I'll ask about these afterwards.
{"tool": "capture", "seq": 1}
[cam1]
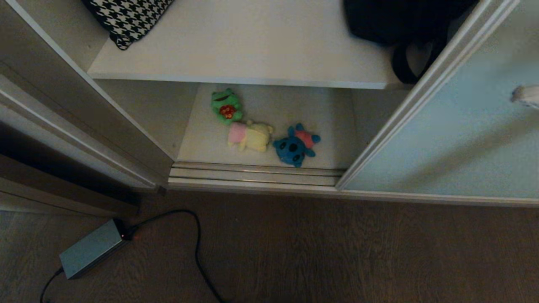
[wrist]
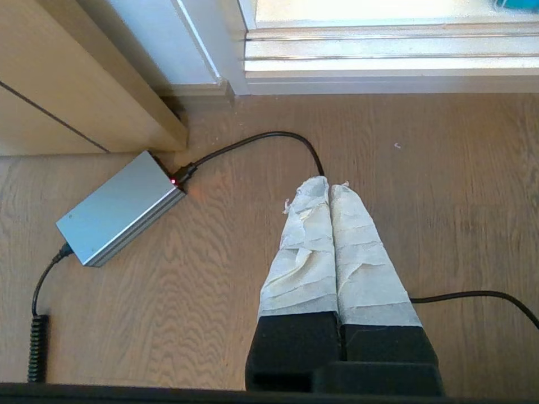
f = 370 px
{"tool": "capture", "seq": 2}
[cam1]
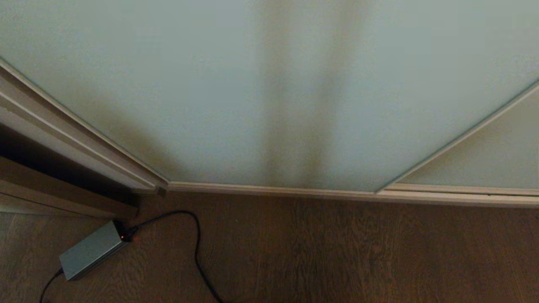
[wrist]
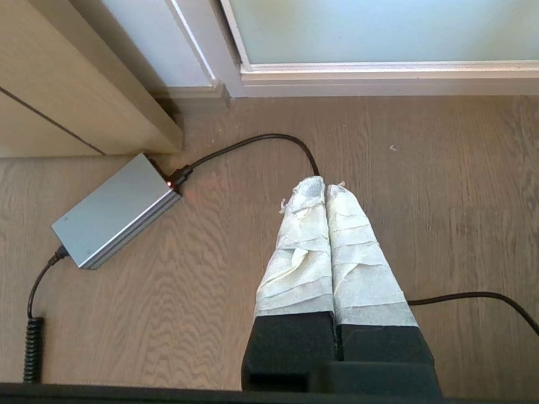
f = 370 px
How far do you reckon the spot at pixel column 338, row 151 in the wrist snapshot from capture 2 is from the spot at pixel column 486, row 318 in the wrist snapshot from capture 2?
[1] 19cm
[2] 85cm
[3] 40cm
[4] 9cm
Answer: [3] 40cm
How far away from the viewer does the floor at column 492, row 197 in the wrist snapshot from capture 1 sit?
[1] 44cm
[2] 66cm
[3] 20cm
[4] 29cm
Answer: [2] 66cm
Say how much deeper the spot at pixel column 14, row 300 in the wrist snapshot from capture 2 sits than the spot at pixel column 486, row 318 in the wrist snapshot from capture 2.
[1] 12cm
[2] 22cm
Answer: [1] 12cm
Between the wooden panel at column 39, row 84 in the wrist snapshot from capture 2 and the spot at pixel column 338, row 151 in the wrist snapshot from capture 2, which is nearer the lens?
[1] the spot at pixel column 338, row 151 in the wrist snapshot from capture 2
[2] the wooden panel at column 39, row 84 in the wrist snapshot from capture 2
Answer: [2] the wooden panel at column 39, row 84 in the wrist snapshot from capture 2
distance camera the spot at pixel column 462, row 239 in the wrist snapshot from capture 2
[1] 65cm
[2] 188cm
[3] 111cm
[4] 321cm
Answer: [1] 65cm
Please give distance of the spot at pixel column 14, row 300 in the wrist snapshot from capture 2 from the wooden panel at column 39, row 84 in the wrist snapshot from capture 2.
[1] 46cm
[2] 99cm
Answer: [1] 46cm
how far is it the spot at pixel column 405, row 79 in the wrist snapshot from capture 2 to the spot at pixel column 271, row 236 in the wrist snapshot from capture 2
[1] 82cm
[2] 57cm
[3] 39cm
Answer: [3] 39cm
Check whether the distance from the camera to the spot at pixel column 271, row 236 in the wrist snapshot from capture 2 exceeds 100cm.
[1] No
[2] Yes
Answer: [1] No
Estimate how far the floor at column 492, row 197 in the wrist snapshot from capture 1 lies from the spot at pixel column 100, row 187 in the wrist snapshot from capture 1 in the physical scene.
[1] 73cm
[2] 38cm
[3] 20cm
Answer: [1] 73cm
